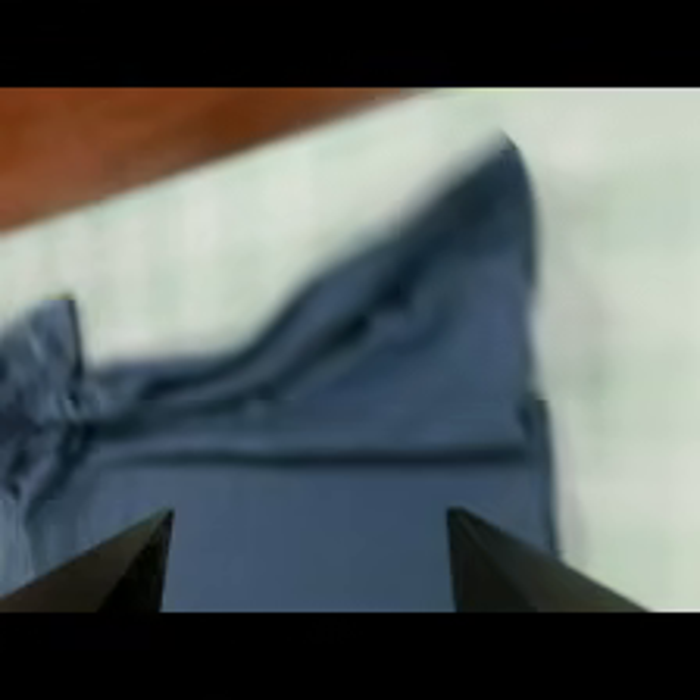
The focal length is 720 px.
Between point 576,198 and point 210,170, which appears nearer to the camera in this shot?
point 576,198

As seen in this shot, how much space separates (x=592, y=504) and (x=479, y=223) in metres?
0.139

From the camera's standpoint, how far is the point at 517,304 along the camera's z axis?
0.332 meters

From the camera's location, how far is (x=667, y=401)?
0.963 feet

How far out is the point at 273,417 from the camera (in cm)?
43.8

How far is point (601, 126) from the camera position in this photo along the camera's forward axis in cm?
30.1

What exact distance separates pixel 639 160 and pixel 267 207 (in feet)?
0.684

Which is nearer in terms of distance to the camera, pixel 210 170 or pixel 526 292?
pixel 526 292

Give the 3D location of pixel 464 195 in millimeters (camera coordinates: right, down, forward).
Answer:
(77, -93, 344)

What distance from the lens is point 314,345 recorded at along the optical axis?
0.411 m

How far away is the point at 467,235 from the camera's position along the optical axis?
0.346 meters

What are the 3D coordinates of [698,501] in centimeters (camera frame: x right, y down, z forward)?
(15.9, 4.5, 29.0)

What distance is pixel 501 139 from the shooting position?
0.330 metres

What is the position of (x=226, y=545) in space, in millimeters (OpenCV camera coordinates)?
(-50, 102, 465)

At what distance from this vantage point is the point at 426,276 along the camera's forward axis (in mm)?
362

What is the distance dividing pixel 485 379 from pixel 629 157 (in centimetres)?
11.3

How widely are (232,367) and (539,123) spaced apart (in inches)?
9.03

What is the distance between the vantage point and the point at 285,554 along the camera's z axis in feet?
1.423

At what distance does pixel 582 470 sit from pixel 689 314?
0.261ft

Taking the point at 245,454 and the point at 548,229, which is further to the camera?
the point at 245,454

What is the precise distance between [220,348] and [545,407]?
0.218 meters
